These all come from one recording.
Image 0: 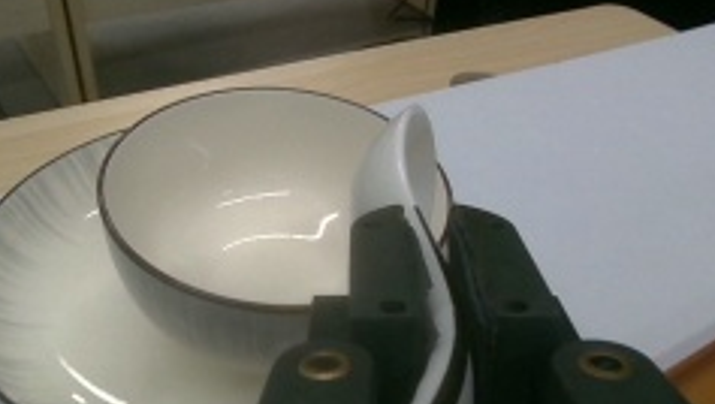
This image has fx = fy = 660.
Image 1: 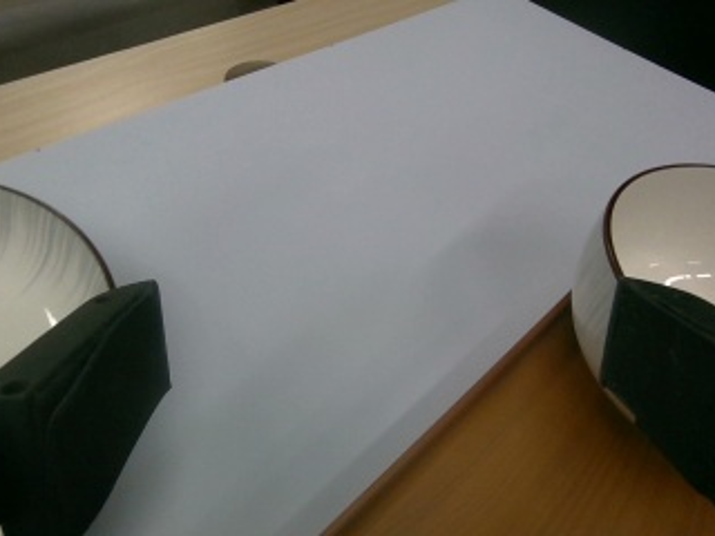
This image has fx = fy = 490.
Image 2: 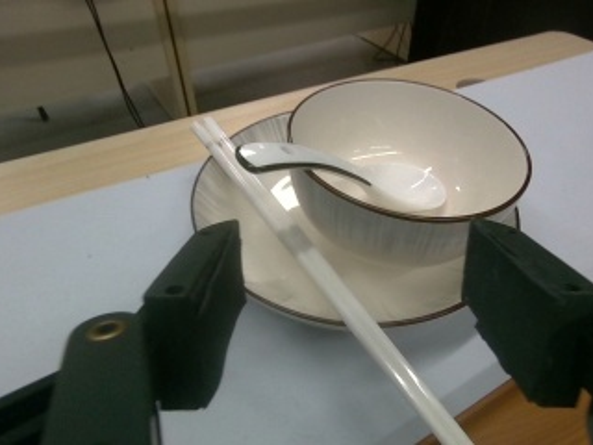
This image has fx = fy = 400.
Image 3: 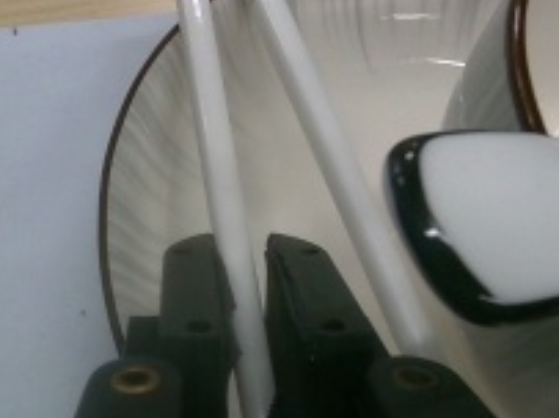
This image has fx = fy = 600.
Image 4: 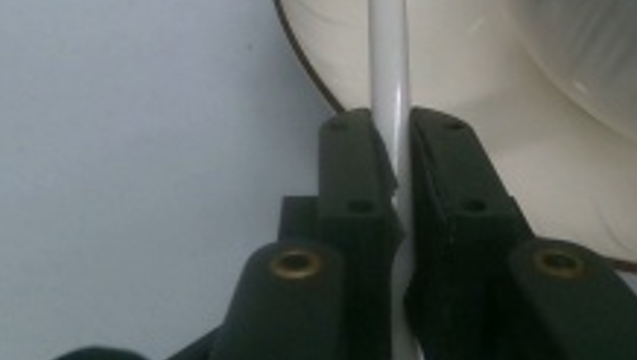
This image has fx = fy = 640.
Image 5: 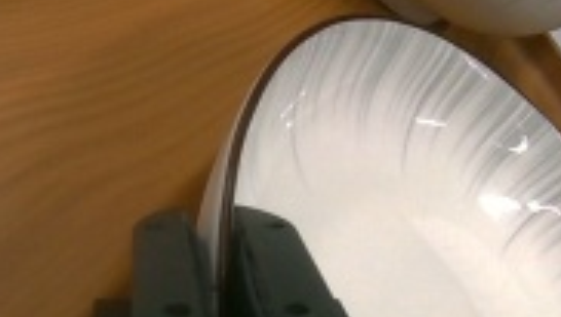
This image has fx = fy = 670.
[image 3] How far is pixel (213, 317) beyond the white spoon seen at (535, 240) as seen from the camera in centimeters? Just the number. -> 2.8
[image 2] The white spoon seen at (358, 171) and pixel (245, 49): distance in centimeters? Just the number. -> 141.1
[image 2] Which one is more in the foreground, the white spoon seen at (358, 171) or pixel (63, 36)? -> white spoon seen at (358, 171)
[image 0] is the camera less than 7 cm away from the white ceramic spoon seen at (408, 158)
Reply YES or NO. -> NO
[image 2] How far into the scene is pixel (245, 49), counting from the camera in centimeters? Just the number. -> 145.4
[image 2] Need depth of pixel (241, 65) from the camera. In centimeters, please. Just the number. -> 193.2
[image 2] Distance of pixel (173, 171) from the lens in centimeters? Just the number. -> 29.0
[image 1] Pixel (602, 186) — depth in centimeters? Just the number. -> 28.0
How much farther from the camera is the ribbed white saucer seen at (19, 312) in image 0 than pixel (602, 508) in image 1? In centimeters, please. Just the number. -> 7.2
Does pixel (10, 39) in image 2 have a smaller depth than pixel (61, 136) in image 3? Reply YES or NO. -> NO
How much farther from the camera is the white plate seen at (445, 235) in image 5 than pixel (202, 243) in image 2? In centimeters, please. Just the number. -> 11.1
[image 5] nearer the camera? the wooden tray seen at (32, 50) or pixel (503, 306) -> wooden tray seen at (32, 50)
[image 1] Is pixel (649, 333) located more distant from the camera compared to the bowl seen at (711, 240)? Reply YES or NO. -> NO
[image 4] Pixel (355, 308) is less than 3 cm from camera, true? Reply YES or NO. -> NO
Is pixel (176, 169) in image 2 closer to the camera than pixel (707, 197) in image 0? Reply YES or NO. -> YES
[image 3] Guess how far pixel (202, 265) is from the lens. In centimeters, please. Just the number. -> 9.3
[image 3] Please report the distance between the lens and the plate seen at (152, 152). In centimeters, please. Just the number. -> 12.4
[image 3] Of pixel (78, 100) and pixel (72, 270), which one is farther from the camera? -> pixel (78, 100)
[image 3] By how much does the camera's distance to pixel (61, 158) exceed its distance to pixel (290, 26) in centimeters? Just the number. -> 2.8
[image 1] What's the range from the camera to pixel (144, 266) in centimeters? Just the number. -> 20.4
